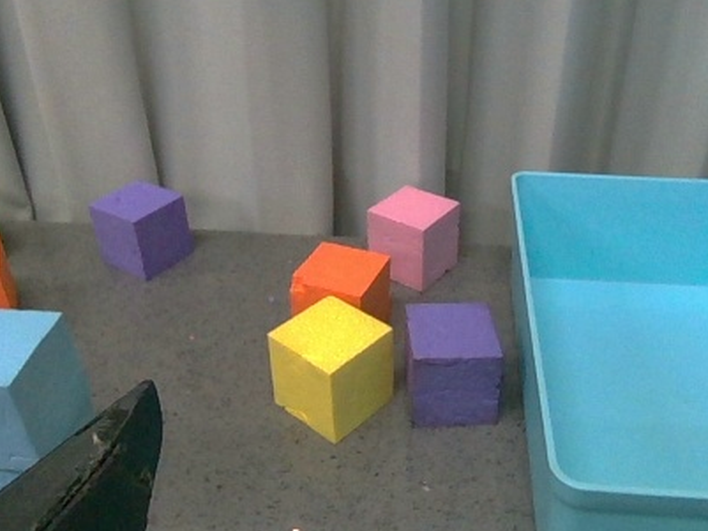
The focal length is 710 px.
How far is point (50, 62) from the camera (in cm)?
61.7
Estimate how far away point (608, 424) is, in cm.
47.6
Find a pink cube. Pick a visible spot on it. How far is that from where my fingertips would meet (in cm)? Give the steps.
Where the fingertips would meet: at (433, 401), depth ≈ 10.0 cm
Pink cube: at (415, 224), depth ≈ 59.6 cm
Forward = object depth - fingertip depth = 59.6 - 10.0 = 49.6 cm
Right of the fingertips ≈ 2.3 cm
Down from the fingertips ≈ -3.8 cm
Distance = √(forward² + right² + down²) = √(49.6² + 2.3² + (-3.8)²) = 49.8 cm
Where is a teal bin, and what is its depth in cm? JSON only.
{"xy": [666, 291], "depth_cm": 61.4}
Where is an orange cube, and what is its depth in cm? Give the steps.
Position in the image: (339, 270)
Edge pixels: (293, 277), (390, 284)
Size in pixels = √((390 - 293)² + (284 - 277)²) = 97 px
True size ≈ 7.4 cm
Depth = focal length · true size / size in pixels = 710 · 7.4 / 97 = 54.2 cm
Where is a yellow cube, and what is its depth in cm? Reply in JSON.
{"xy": [332, 353], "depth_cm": 44.6}
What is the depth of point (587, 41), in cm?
61.5
